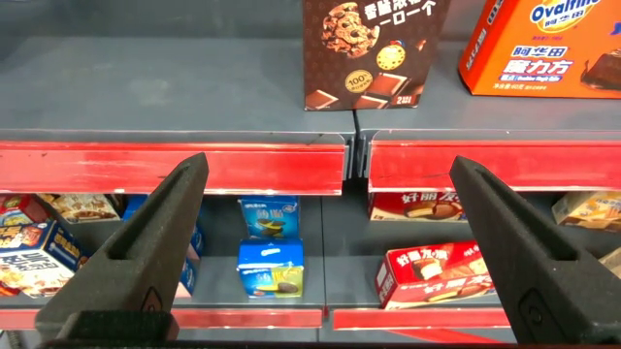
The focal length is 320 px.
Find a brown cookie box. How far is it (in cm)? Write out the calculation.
Location: (374, 53)
Edges: (304, 55), (434, 55)
Apparent size = 434 - 304 = 130 px
True size: about 8.5 cm
Depth = focal length * true size / apparent size = 320 * 8.5 / 130 = 20.9 cm
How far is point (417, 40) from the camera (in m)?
0.197
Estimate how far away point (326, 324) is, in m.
0.532
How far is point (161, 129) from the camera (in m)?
0.230
